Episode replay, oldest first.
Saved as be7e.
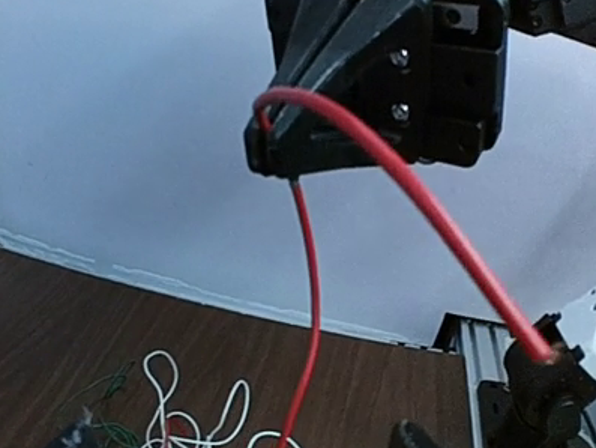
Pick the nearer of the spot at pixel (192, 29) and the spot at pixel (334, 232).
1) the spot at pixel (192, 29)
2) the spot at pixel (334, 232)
1
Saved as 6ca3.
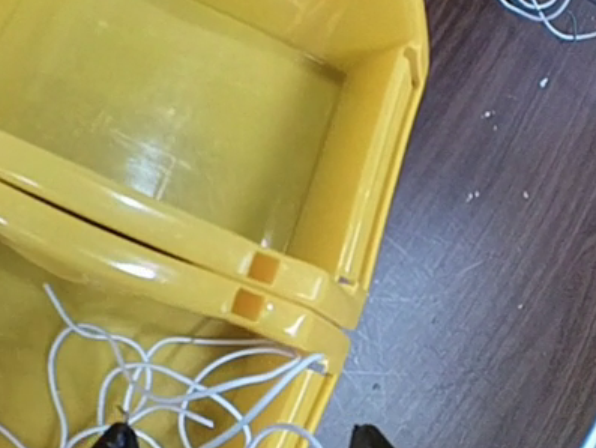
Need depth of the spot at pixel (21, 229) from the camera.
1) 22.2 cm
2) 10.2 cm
2
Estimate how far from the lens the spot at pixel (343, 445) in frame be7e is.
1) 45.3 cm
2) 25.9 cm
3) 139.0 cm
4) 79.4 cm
1
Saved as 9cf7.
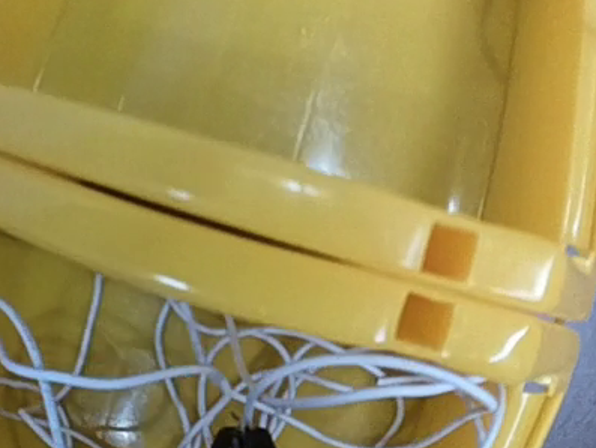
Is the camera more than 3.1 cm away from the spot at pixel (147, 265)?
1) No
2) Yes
2
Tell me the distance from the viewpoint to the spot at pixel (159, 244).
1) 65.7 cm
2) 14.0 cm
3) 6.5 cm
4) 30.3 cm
3
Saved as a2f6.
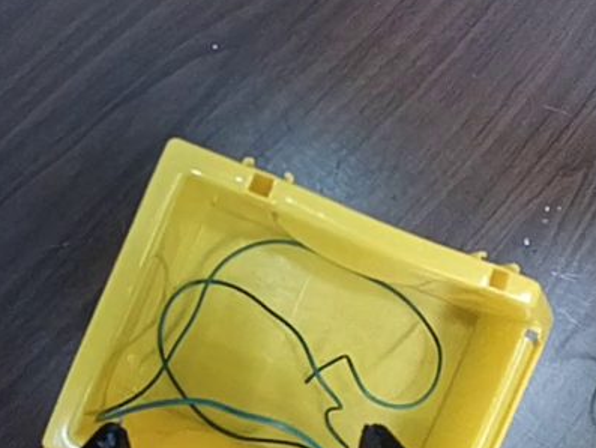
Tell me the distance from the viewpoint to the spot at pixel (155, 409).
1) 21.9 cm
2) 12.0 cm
1
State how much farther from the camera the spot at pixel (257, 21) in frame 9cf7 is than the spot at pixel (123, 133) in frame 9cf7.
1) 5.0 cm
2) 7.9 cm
2
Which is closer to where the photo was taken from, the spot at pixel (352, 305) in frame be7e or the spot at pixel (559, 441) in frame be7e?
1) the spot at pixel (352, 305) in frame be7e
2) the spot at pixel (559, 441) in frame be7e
2
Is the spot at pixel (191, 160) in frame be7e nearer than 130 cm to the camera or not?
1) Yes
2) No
1
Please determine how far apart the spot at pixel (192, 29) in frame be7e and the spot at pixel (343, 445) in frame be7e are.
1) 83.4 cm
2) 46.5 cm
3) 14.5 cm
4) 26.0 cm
2
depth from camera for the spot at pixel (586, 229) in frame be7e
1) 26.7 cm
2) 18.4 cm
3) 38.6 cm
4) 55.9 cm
4
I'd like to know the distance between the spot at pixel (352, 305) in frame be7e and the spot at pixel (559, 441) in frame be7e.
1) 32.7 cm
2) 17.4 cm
1
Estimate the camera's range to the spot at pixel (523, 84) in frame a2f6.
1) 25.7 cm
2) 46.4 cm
1
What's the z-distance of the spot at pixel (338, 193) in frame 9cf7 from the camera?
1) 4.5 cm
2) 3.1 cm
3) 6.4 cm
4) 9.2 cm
3
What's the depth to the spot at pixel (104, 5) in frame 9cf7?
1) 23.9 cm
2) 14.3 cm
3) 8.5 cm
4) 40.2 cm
2
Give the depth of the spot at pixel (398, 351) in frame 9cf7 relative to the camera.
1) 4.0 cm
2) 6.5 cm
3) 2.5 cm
2
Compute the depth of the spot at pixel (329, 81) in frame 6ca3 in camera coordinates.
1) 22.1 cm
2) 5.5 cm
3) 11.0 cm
1
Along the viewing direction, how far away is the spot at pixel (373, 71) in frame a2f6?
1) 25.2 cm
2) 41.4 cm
1
